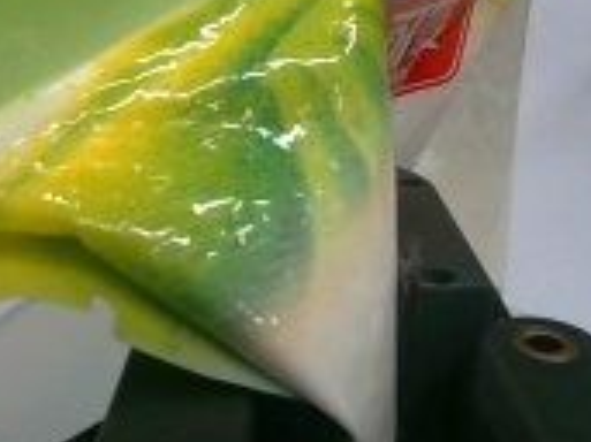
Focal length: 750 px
- the spot at pixel column 333, row 18 depth from viewpoint: 7.6 cm
- the spot at pixel column 164, row 181 z distance from camera: 6.8 cm
- nearer of the spot at pixel column 226, row 333 and the spot at pixel column 585, row 239: the spot at pixel column 226, row 333
- measured depth of the spot at pixel column 74, row 288: 6.8 cm
- the spot at pixel column 330, row 357 range from camera: 6.9 cm
- lens-to-spot at pixel column 271, row 257 distance: 6.8 cm
